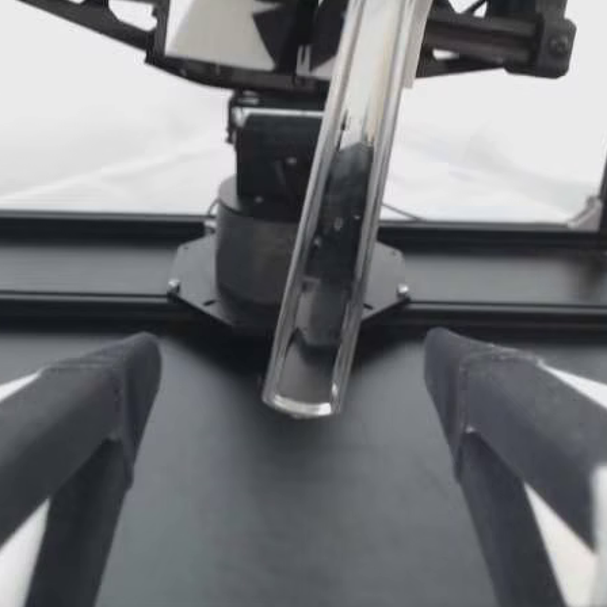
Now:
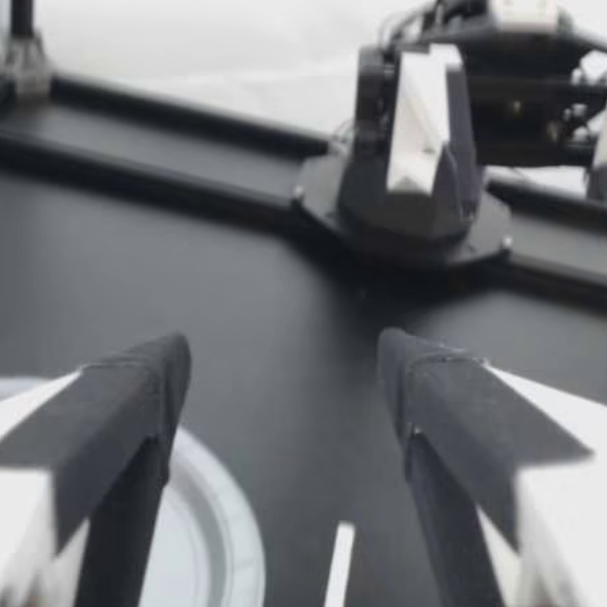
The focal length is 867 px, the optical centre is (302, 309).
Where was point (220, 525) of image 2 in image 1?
out of view
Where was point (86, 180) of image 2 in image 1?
out of view
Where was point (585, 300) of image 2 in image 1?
[499, 332]
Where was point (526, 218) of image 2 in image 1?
[419, 259]
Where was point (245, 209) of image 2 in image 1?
[120, 315]
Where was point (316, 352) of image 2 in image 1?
[214, 461]
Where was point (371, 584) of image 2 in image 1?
out of view
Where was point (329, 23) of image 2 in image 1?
[186, 100]
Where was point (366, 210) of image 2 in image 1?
[248, 289]
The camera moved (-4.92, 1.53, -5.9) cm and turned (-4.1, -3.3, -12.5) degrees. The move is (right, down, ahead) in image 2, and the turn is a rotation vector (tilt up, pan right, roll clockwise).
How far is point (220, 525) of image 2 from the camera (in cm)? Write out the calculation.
In image 1: out of view, so can't triangulate
Depth: about 45.5 cm
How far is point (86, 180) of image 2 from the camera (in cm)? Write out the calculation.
In image 1: out of view, so can't triangulate
Depth: about 76.2 cm
